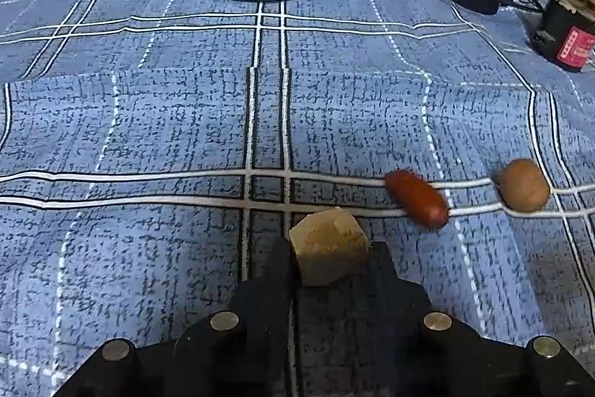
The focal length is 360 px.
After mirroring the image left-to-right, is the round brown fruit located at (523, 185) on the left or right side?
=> left
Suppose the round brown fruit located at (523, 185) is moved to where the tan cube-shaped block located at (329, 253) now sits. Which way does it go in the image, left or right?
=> left
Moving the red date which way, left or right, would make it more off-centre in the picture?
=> right
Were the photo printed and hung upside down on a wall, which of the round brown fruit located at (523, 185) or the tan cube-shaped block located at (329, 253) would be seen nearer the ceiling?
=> the tan cube-shaped block
